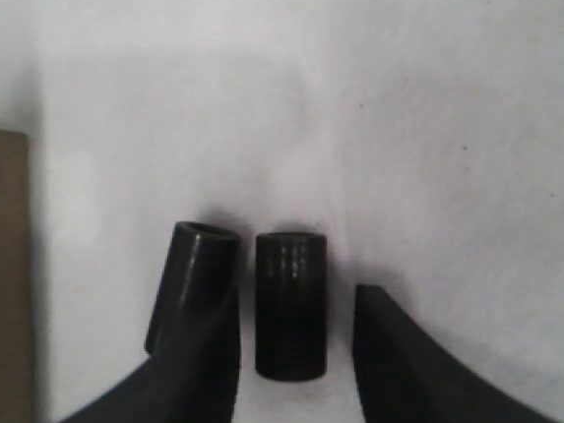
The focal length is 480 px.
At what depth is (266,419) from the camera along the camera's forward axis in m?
0.12

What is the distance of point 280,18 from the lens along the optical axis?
11.8 centimetres

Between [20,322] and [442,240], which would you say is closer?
[442,240]

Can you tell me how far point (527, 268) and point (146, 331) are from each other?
9.5 cm

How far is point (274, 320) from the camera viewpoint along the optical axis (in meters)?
0.11

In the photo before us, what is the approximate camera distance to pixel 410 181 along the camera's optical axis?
11.2cm

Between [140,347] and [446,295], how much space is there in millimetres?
79

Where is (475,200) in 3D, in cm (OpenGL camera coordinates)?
(4.3, 0.3, -10.9)

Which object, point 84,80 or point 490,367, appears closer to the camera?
point 490,367

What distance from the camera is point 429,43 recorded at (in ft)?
0.36

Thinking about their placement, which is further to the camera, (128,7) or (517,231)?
(128,7)

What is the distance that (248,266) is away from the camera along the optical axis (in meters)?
0.12

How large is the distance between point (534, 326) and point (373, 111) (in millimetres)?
59

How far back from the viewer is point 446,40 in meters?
0.11

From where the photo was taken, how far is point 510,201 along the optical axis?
0.11 m

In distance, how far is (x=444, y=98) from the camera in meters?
0.11

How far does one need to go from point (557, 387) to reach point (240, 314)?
0.07 meters

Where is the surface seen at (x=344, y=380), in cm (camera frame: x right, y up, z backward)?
(1.5, -4.0, -11.7)

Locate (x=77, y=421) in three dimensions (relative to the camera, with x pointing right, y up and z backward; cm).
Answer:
(-2.7, -2.8, -6.7)

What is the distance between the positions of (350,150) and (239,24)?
43 mm

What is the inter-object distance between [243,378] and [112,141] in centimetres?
7.1
